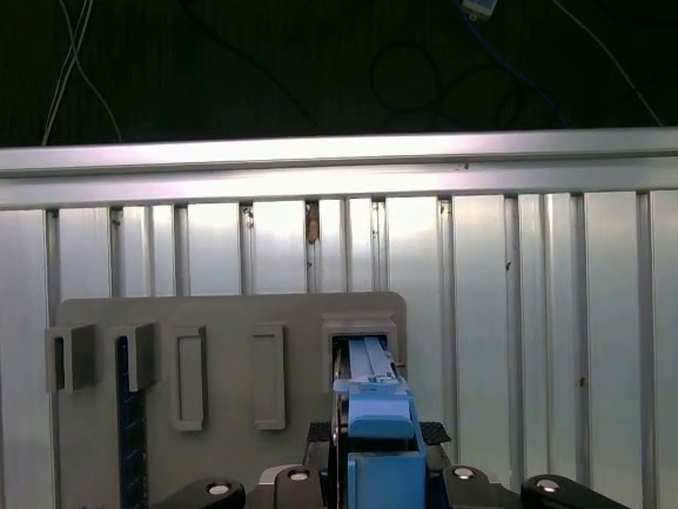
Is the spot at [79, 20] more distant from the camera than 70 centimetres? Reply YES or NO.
YES
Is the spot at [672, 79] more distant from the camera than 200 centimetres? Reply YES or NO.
NO
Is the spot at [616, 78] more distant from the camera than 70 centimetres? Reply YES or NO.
YES
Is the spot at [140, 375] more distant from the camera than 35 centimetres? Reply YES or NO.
NO
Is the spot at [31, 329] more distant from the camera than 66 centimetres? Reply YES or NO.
NO
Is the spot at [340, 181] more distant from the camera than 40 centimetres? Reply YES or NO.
NO
